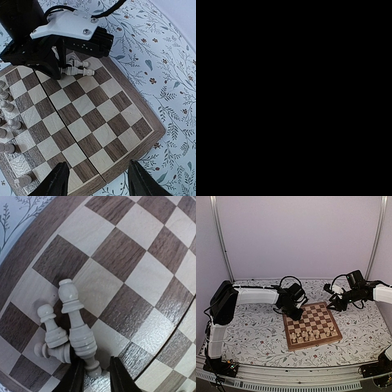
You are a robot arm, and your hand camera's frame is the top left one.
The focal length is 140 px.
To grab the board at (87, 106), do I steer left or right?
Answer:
It's left for the board at (87, 106).
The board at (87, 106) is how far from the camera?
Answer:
Close to 23.4 cm.
